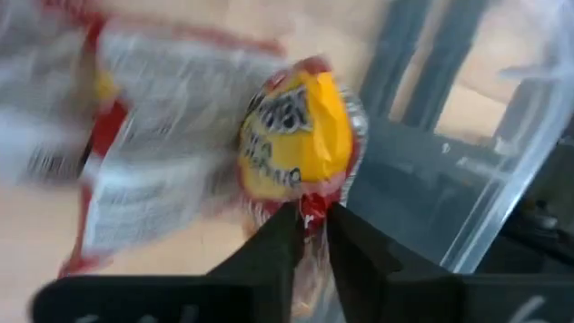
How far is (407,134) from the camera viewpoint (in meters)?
0.26

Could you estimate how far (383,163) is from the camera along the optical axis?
21.8 centimetres

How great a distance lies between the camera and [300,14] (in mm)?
199

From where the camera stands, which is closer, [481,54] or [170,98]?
[170,98]

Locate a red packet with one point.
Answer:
(297, 141)

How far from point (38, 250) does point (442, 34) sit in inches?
13.35

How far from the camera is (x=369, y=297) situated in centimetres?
6.5

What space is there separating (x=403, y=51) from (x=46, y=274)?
309 millimetres

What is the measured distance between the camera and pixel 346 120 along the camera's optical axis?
0.10m

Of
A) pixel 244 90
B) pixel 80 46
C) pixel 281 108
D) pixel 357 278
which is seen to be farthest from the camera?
pixel 244 90

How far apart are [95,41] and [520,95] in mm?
379

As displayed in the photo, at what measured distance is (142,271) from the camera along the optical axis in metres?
0.22

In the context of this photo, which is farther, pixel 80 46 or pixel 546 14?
pixel 546 14

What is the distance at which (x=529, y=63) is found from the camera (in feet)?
0.97

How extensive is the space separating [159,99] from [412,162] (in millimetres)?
184

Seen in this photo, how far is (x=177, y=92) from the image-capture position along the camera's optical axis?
0.18m

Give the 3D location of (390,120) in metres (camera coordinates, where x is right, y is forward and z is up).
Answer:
(0.089, 0.254, 0.036)

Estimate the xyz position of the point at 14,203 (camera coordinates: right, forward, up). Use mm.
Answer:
(-166, 178, -26)
